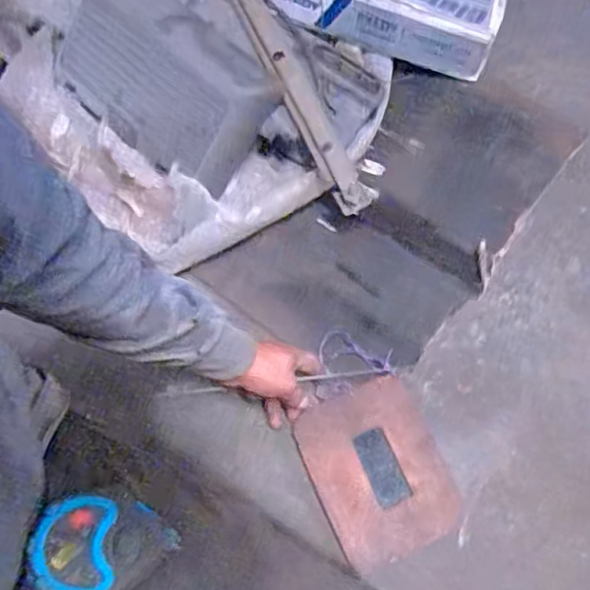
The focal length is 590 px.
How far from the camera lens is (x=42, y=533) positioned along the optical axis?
1.302 ft

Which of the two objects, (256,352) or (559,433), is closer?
(256,352)

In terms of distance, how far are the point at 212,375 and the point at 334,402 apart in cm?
18.2

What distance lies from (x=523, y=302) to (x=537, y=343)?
61 mm

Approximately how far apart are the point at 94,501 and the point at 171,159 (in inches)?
23.36

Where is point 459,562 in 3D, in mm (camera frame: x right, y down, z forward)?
(198, 324, 658)

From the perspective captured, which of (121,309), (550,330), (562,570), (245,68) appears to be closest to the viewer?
(121,309)

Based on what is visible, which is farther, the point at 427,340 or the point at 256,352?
the point at 427,340

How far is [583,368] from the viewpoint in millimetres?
755

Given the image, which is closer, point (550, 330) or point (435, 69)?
point (550, 330)

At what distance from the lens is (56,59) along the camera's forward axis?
101.0 centimetres

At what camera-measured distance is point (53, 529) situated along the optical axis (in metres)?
0.40

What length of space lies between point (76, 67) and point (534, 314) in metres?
0.78

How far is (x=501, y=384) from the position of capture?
2.474 ft

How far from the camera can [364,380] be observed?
74.6 centimetres

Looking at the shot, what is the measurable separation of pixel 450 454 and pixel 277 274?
0.34m

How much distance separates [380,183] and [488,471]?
0.45 meters

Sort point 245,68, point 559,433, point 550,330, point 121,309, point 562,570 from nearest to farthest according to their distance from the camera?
1. point 121,309
2. point 562,570
3. point 559,433
4. point 550,330
5. point 245,68

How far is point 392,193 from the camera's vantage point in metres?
0.88

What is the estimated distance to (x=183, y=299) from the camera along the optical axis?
580 mm

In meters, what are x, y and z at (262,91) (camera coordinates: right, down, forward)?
(-0.041, -0.271, 0.855)

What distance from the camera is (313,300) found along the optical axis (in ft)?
2.68

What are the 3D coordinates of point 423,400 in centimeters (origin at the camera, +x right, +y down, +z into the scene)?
(17.0, 14.0, 75.4)
